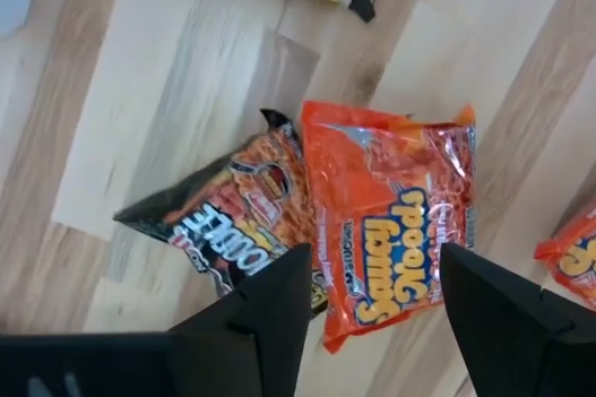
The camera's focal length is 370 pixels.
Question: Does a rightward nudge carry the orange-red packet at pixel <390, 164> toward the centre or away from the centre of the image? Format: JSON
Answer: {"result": "away from the centre"}

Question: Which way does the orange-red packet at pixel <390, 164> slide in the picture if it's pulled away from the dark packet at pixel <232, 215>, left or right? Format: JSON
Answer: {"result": "right"}

